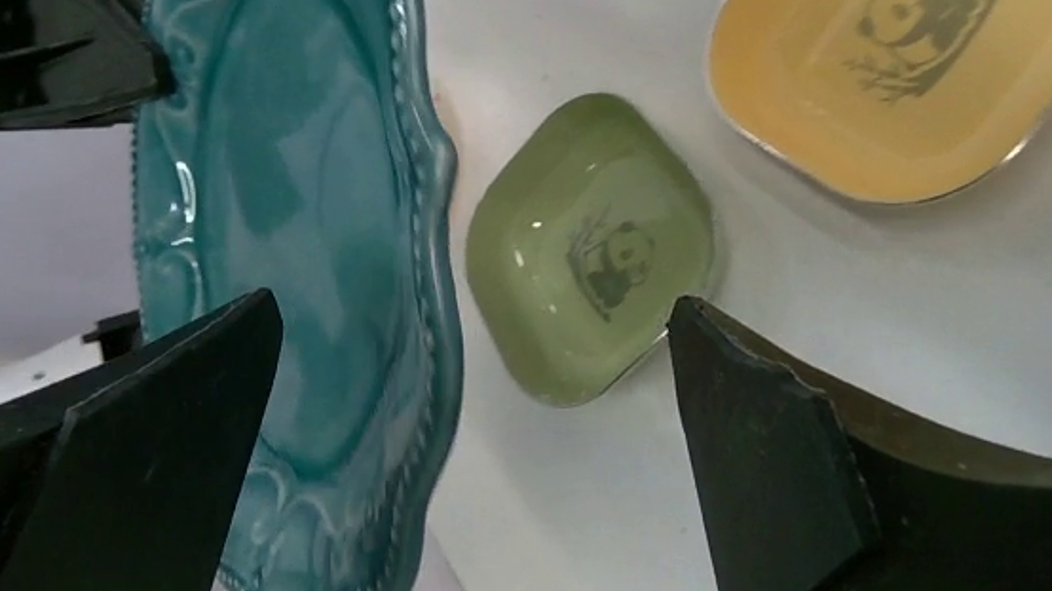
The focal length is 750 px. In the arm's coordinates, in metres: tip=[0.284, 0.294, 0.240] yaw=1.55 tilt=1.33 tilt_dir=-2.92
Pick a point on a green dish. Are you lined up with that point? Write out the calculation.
Green dish: at (591, 234)
Spot straight below the gripper: (866, 400)
Offset right in the picture ~ -0.132 m
Offset up in the picture ~ 0.099 m
Picture right, in the arm's axes = (cos(yaw), sin(yaw)) = (cos(1.55), sin(1.55)) = (0.021, 1.000)
Picture up, in the arm's axes = (-sin(yaw), cos(yaw)) = (-1.000, 0.021)
Move = offset right * picture right + offset up * picture up = -0.132 * (0.021, 1.000) + 0.099 * (-1.000, 0.021) = (-0.102, -0.130) m
Goal = tip + move = (0.284, 0.294) + (-0.102, -0.130) = (0.182, 0.164) m
Length of the move = sqrt((-0.102)**2 + (-0.130)**2) = 0.165 m
Lined up (within 0.02 m)? 0.165 >= 0.02, so no
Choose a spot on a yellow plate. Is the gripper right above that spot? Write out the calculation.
Yellow plate: at (920, 4)
Spot straight below the gripper: (866, 400)
Offset right in the picture ~ 0.050 m
Offset up in the picture ~ 0.159 m
Picture right, in the arm's axes = (cos(yaw), sin(yaw)) = (cos(1.55), sin(1.55)) = (0.021, 1.000)
Picture up, in the arm's axes = (-sin(yaw), cos(yaw)) = (-1.000, 0.021)
Move = offset right * picture right + offset up * picture up = 0.050 * (0.021, 1.000) + 0.159 * (-1.000, 0.021) = (-0.158, 0.053) m
Goal = tip + move = (0.284, 0.294) + (-0.158, 0.053) = (0.126, 0.347) m
Length of the move = sqrt((-0.158)**2 + 0.053**2) = 0.167 m
Lined up (within 0.02 m)? 0.167 >= 0.02, so no
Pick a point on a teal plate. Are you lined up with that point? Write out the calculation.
Teal plate: at (297, 158)
Spot straight below the gripper: (866, 400)
Offset right in the picture ~ -0.061 m
Offset up in the picture ~ 0.050 m
Picture right, in the arm's axes = (cos(yaw), sin(yaw)) = (cos(1.55), sin(1.55)) = (0.021, 1.000)
Picture up, in the arm's axes = (-sin(yaw), cos(yaw)) = (-1.000, 0.021)
Move = offset right * picture right + offset up * picture up = -0.061 * (0.021, 1.000) + 0.050 * (-1.000, 0.021) = (-0.051, -0.060) m
Goal = tip + move = (0.284, 0.294) + (-0.051, -0.060) = (0.233, 0.234) m
Length of the move = sqrt((-0.051)**2 + (-0.060)**2) = 0.079 m
Lined up (within 0.02 m)? 0.079 >= 0.02, so no
